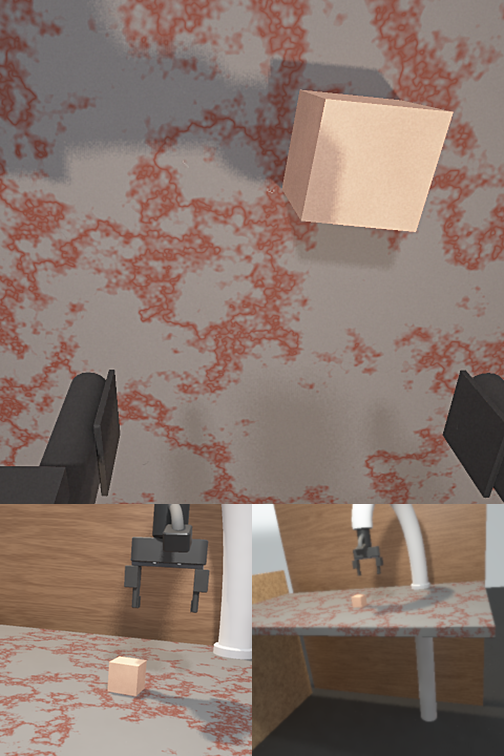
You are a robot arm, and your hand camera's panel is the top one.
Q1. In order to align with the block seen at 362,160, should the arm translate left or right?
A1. Should be right.

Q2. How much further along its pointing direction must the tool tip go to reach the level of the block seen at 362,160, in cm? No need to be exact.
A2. I'd say 7 cm.

